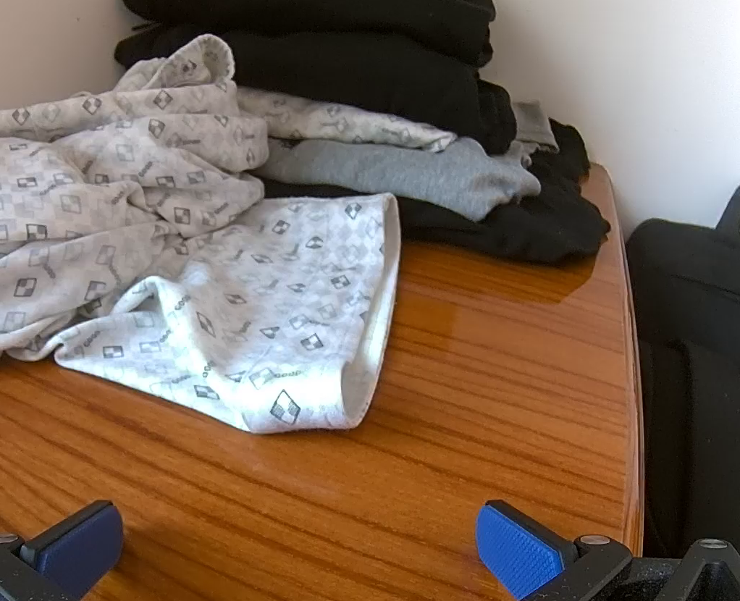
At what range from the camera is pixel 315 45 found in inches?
14.94

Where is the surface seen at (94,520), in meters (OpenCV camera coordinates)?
(-0.060, 0.047, 0.100)

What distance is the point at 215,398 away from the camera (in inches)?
7.49

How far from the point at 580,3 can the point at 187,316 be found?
60.6cm

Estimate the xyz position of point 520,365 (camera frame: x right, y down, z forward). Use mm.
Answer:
(68, 27, 236)

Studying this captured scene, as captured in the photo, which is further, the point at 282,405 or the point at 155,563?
the point at 282,405

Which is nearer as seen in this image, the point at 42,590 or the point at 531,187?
the point at 42,590

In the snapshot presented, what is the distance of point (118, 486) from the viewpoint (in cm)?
16.0

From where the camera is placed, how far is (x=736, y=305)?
1.921 feet

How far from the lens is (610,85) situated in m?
0.587

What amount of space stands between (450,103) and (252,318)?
223 millimetres

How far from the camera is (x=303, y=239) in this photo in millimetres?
295

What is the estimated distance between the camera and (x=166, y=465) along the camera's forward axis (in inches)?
6.70

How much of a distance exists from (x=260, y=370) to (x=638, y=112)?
61.1 centimetres

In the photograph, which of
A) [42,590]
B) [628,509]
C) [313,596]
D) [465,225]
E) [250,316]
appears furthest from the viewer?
[465,225]

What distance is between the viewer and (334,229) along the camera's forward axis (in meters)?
0.301

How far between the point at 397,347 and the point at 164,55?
0.327m
